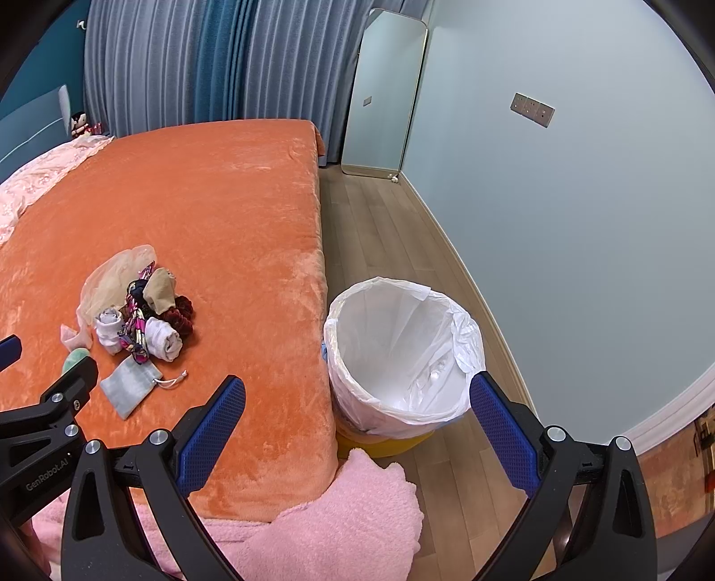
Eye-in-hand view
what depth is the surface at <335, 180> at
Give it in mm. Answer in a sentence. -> That's 1892mm.
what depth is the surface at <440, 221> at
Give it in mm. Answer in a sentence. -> That's 1557mm.
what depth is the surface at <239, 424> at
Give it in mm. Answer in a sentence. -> That's 290mm.
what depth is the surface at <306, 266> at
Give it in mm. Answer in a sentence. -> That's 516mm.
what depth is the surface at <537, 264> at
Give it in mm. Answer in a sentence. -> That's 869mm.
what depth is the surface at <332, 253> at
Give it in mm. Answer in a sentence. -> That's 1308mm.
